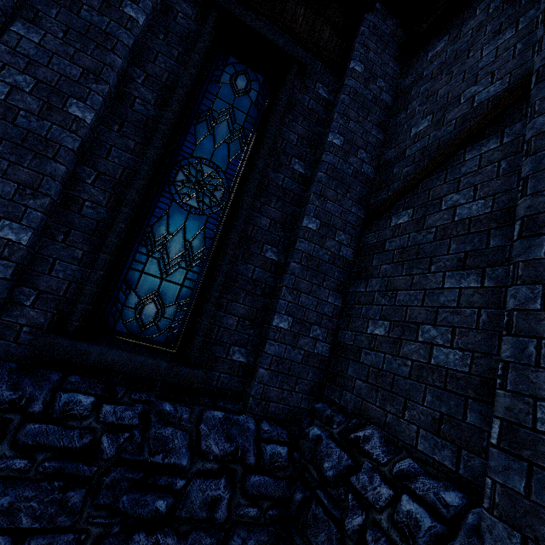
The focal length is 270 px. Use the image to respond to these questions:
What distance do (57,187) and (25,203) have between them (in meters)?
0.34

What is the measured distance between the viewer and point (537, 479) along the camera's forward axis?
155 cm

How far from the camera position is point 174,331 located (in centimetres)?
371

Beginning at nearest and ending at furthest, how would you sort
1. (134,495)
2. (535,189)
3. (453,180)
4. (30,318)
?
(535,189)
(134,495)
(30,318)
(453,180)

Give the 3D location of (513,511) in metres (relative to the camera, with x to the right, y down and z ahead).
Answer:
(1.41, 1.40, 1.59)

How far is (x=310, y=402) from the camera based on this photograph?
12.3 ft

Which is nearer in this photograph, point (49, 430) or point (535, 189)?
point (535, 189)

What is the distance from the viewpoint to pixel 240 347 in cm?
373

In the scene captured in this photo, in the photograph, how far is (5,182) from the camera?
2.70m

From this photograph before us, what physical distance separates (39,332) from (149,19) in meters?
4.09

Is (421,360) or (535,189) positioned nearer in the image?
(535,189)

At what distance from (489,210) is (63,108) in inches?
179

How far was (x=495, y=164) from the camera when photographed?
110 inches

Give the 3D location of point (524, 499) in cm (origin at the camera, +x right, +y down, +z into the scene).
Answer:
(145, 130, 157)

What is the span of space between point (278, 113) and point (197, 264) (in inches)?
102

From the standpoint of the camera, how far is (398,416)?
2.76 m

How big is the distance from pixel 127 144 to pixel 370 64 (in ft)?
14.0

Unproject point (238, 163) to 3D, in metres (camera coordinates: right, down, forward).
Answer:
(-0.53, -1.70, 4.27)

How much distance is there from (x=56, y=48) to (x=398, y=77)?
5.21 metres

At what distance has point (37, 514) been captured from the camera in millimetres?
2256

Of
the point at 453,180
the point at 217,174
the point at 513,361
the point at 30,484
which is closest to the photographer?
the point at 513,361

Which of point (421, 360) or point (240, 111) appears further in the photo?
point (240, 111)

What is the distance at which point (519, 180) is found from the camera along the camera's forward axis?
2520mm
